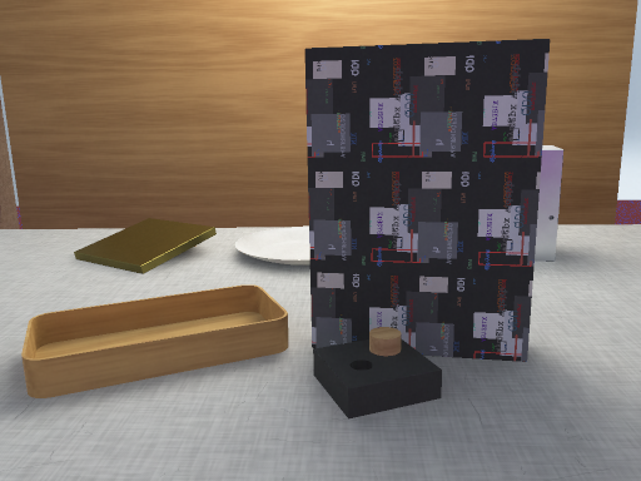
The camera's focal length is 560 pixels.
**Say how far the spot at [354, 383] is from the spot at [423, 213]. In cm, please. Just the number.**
14.5

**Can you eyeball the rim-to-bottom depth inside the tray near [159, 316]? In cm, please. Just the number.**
2.8

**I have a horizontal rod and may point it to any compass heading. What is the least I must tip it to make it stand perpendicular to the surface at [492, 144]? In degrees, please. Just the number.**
0

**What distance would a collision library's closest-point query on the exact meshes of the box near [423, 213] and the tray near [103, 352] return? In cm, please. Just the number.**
2.1

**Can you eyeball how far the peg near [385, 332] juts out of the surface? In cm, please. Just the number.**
1.3

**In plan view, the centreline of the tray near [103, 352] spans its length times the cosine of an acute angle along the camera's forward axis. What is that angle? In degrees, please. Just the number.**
67

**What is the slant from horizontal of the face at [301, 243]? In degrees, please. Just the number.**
2

